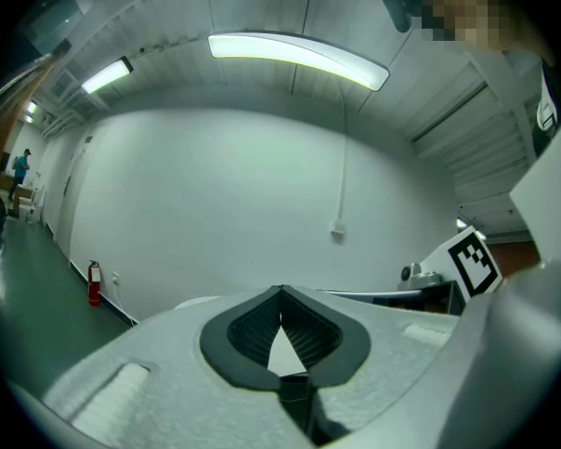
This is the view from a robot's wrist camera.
distance camera pixel (243, 109)
In cm, please. Format: JSON
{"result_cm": 109.6}
How far away does pixel (176, 114) sit from the point where this was shot (cm)? Format: JSON
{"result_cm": 104.2}
Depth reading at pixel (278, 200) (cm)? Format: JSON
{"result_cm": 103.0}
Pixel (334, 130) is less than 76 cm from camera, true? Format: JSON
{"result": false}
For this image, determine the depth of pixel (378, 254). In cm, please. Format: JSON
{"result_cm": 106.0}
Depth to pixel (329, 138), please. In cm, please. Format: JSON
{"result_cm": 113.1}
Pixel (400, 190) from pixel (334, 130), distance (cm)? Format: JSON
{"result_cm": 91.8}
